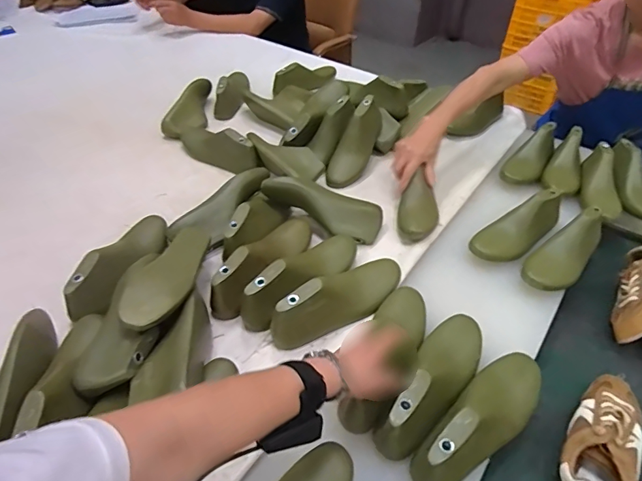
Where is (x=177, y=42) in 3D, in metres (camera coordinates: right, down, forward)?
(-0.517, -0.717, 1.557)

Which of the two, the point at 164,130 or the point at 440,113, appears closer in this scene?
the point at 440,113

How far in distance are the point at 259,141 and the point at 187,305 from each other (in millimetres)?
472

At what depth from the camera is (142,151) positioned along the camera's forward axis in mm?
1052

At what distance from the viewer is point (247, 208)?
0.798m

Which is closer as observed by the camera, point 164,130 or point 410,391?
point 410,391

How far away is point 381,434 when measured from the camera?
559 millimetres

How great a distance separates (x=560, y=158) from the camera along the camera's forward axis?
3.317ft

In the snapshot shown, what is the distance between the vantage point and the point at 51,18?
60.73 inches

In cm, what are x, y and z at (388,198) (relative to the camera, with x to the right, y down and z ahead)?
(14.7, -9.5, 96.4)

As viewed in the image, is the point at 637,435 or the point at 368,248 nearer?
the point at 637,435

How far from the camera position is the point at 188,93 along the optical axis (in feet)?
3.662

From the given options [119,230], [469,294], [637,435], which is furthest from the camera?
[119,230]

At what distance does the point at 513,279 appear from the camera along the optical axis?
0.801 metres

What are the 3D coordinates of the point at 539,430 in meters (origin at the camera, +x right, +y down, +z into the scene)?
(0.315, 0.271, 0.658)

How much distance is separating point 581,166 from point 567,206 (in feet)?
0.514

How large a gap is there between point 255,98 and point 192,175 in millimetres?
329

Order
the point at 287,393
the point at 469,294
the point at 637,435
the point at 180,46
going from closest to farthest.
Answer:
the point at 287,393 < the point at 637,435 < the point at 469,294 < the point at 180,46

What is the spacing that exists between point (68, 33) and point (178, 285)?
1.369 m

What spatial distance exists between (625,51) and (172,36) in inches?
55.26

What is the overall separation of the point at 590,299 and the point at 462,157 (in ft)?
1.422

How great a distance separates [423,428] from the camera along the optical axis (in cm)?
56.7

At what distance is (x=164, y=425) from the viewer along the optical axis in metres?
0.347
